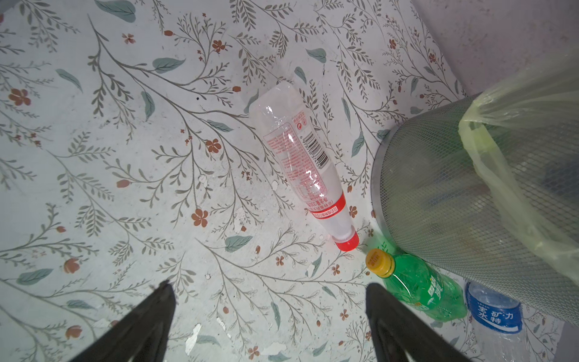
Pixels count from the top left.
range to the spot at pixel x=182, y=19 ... 8 inches
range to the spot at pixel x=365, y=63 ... 12 inches
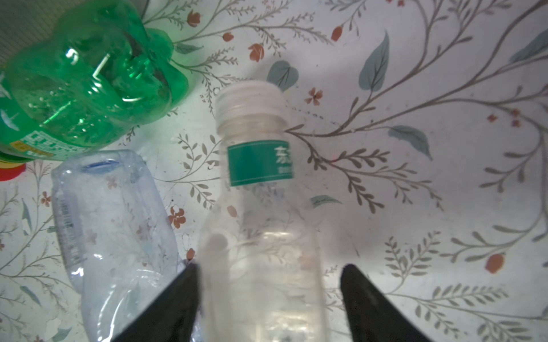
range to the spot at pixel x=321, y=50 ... 5 inches
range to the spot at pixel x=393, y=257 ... 5 inches
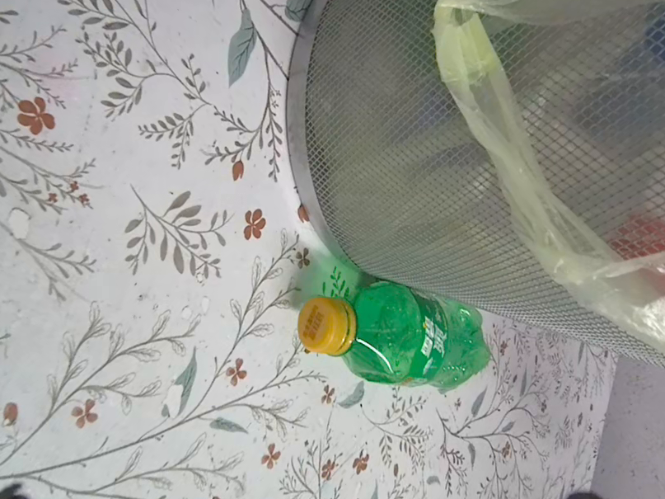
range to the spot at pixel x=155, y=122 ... 10 inches
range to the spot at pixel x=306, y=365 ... 14 inches
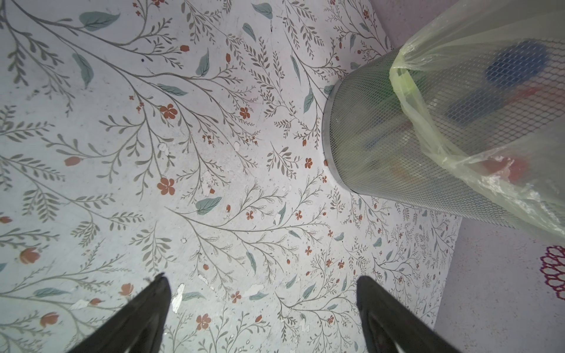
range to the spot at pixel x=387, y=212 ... 17 inches
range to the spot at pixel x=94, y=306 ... 8 inches
